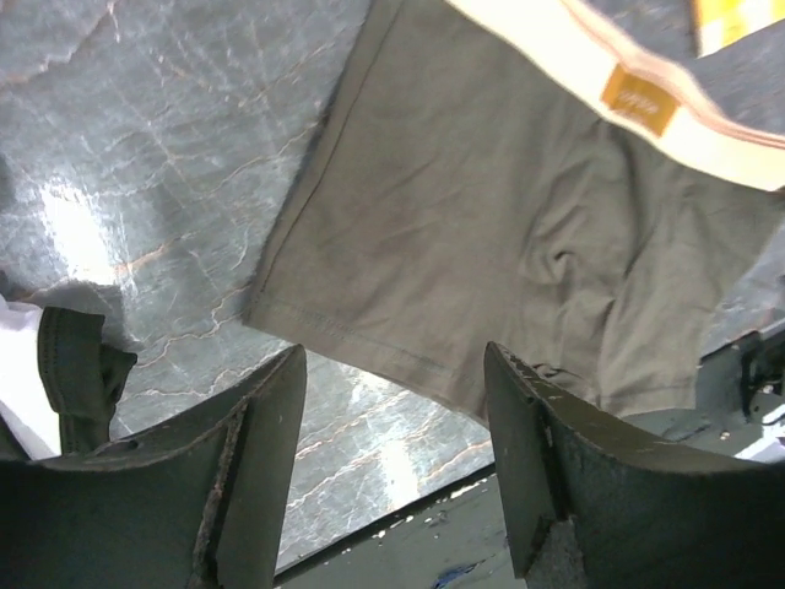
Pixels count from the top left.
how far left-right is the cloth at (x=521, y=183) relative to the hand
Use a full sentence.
With respect to the gripper tips, the lateral displacement of the cloth at (x=521, y=183) is 71 mm right.
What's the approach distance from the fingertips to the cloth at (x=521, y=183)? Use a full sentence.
Ignoring sideways offset, the cloth at (x=521, y=183) is ahead of the fingertips along the gripper's axis by 140 mm.
